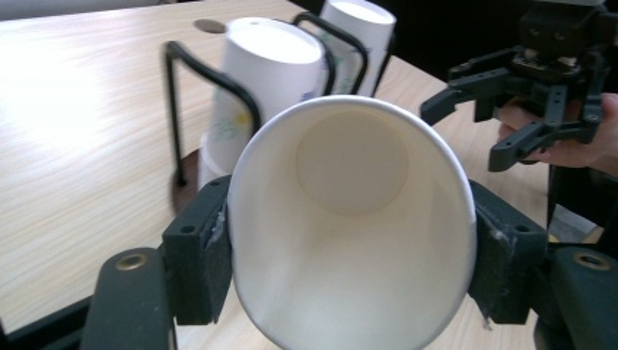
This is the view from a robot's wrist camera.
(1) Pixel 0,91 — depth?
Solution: approx. 27 cm
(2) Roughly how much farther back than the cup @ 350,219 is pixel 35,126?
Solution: approx. 14 cm
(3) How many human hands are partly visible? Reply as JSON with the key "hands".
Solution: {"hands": 1}
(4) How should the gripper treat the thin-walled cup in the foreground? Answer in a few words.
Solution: Grip gently, don't crush it.
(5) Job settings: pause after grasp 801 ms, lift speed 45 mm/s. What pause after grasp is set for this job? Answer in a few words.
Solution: 801 ms
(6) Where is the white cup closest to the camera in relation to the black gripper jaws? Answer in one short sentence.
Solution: It is held between the two jaws.
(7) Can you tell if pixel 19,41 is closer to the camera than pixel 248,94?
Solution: nope
